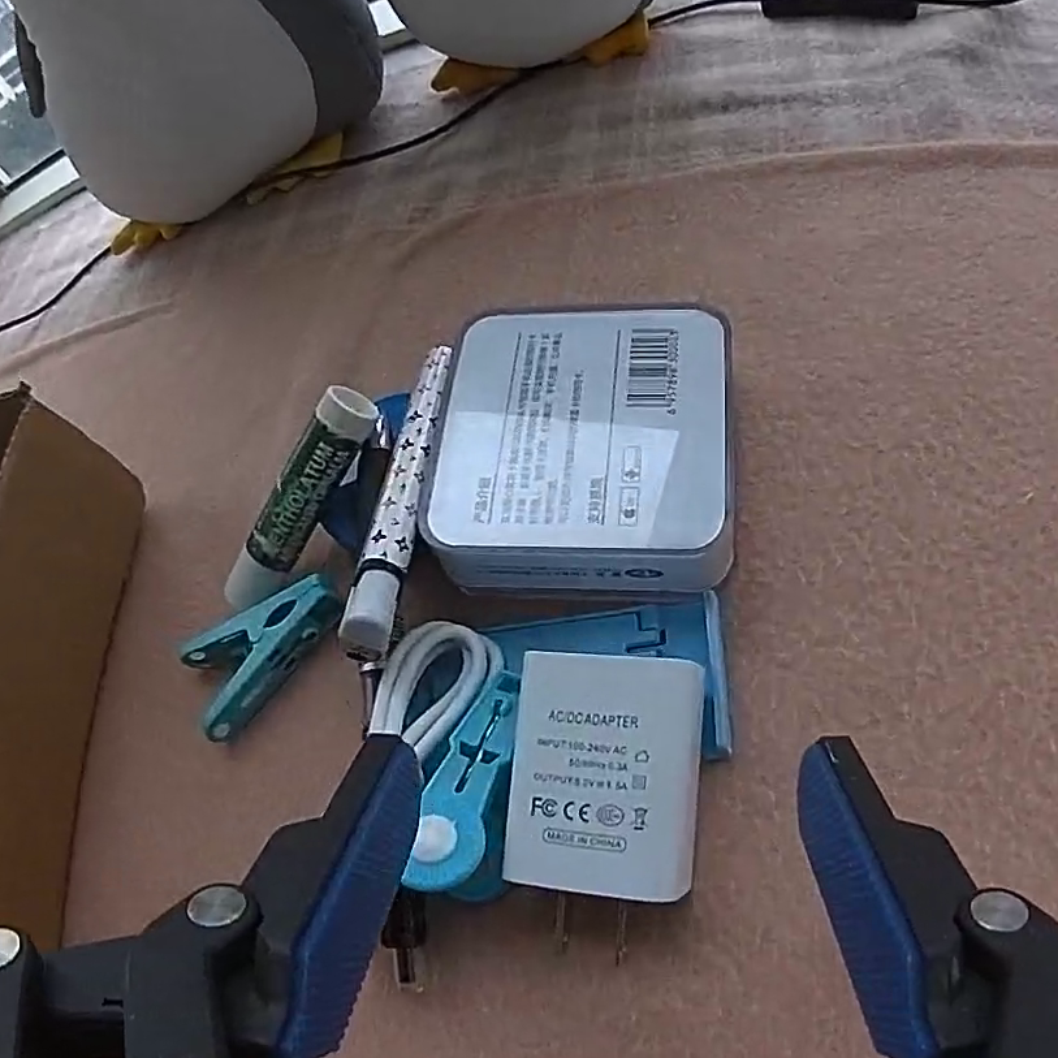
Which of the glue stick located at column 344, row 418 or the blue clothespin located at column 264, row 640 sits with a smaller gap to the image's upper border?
the glue stick
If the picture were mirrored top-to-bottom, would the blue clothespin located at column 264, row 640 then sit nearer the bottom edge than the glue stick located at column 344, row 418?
no
